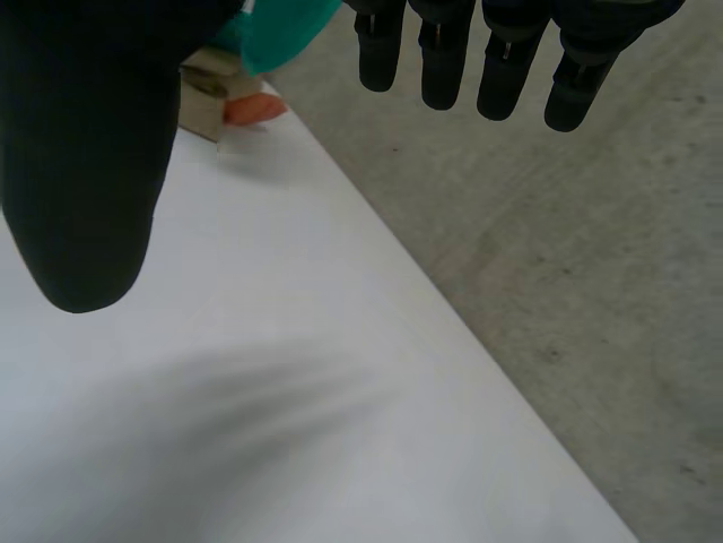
Verify: the spot at <417, 483> has smaller depth from the camera than the spot at <340, 329>.
A. No B. Yes
Answer:
B
The spot at <376, 278> closer than the spot at <386, 479>?
A. Yes B. No
Answer:
B
Can you tell how much farther the camera is from the spot at <540, 112> than from the spot at <202, 119>?
A. 0.137 meters B. 0.084 meters C. 0.052 meters D. 0.032 meters
Answer:
A
The spot at <189, 248> is how far from the camera?
A. 0.369 meters B. 0.669 meters C. 0.112 meters D. 0.203 meters
Answer:
A
Roughly how far is the spot at <417, 483> from the spot at <376, 278> in the actual scene?
A. 0.143 meters B. 0.281 meters
Answer:
B
Tell me the distance between the spot at <540, 112> and the spot at <189, 248>.
A. 0.543 meters B. 0.954 meters C. 1.675 meters D. 2.943 meters
Answer:
A
